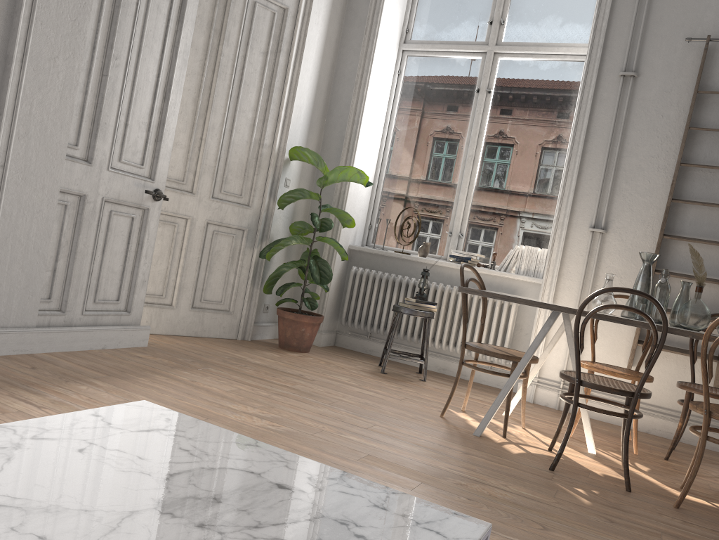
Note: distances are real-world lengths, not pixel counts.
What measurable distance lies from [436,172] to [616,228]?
1.75 m

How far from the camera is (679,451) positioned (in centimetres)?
396

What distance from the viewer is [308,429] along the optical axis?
290 centimetres

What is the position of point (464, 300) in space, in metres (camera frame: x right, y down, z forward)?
(0.61, 0.15, 3.63)

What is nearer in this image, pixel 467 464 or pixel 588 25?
pixel 467 464

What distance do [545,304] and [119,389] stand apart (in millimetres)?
2118

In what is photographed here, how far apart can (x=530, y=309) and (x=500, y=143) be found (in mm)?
1505

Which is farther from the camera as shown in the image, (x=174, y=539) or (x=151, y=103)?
(x=151, y=103)

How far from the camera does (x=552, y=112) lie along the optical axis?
17.4 feet

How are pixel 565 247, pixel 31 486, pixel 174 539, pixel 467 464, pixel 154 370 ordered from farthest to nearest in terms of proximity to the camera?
pixel 565 247 → pixel 154 370 → pixel 467 464 → pixel 31 486 → pixel 174 539

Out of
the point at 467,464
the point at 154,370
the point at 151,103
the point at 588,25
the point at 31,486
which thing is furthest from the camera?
the point at 588,25

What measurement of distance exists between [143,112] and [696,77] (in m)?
3.76

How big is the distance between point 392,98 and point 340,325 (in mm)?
2201

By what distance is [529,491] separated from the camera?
2.61m

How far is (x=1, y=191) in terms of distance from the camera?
3036mm

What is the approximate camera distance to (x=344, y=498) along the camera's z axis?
43.8 inches

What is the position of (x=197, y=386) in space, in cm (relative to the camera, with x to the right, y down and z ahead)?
(-86, 59, 330)

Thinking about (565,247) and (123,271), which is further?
(565,247)

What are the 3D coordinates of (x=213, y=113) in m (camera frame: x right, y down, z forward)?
(-1.09, -1.20, 4.64)

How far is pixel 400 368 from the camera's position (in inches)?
202

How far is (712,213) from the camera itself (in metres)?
4.30

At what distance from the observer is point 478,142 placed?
18.1 ft

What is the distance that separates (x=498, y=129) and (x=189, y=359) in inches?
130
